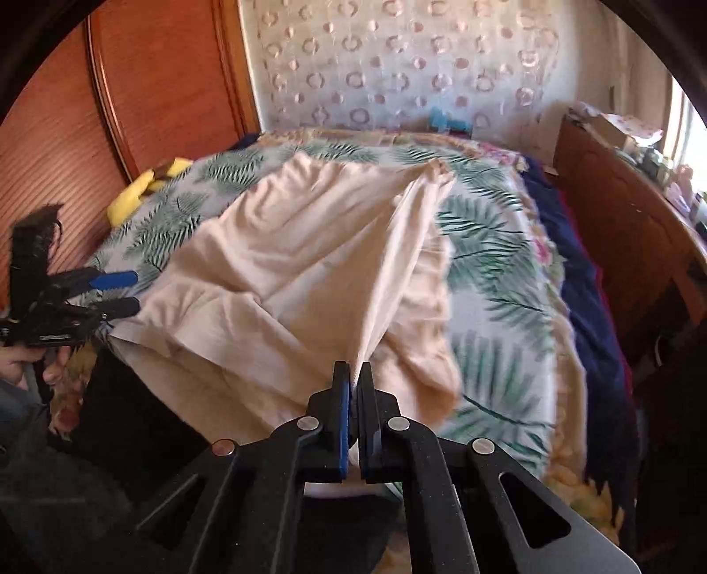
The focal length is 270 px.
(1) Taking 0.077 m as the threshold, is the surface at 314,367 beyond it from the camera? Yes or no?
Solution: yes
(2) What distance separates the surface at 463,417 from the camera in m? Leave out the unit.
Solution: 0.138
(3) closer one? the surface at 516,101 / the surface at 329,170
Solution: surface at 329,170
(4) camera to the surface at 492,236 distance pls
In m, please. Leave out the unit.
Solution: 0.234
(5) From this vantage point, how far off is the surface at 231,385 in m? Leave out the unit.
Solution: 0.149
